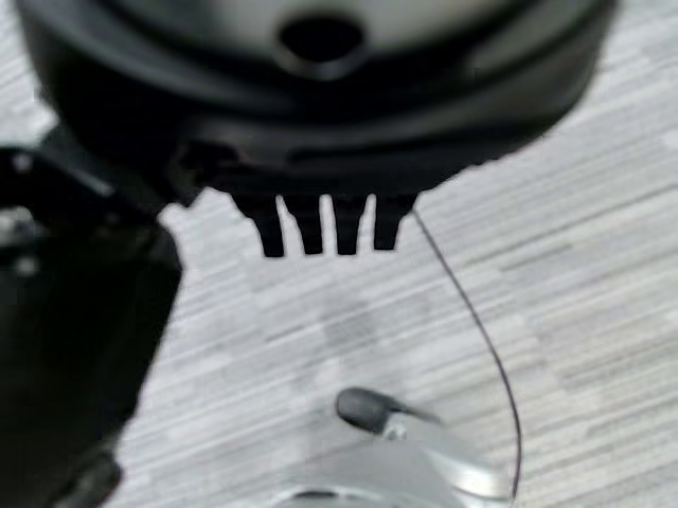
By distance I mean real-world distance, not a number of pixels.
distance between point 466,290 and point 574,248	8.8 inches.
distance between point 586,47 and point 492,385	25.7 inches.
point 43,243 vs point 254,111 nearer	Point 254,111.
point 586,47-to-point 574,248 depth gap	22.1 inches.
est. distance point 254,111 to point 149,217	2.7 inches.
